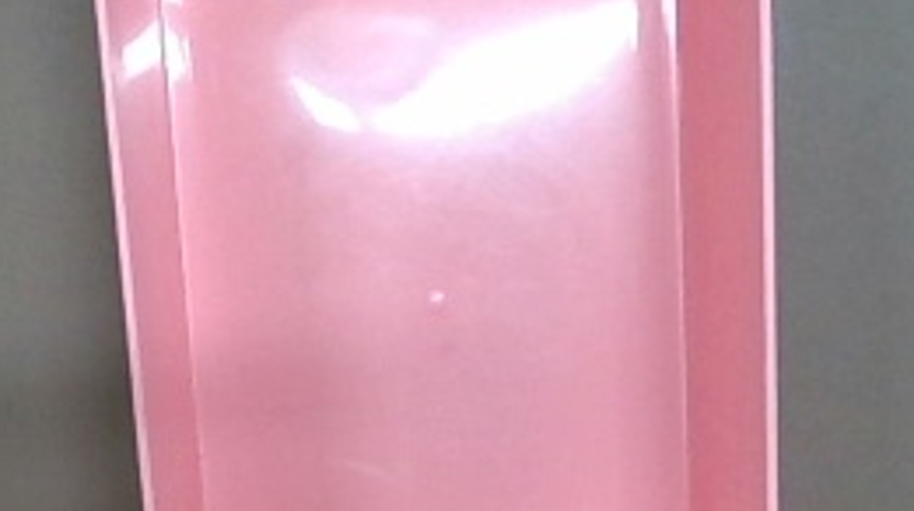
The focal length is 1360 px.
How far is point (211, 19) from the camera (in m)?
0.58
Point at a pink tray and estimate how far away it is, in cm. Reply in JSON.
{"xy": [442, 127], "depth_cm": 58.5}
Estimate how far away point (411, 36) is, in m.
0.58
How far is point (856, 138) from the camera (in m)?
0.58
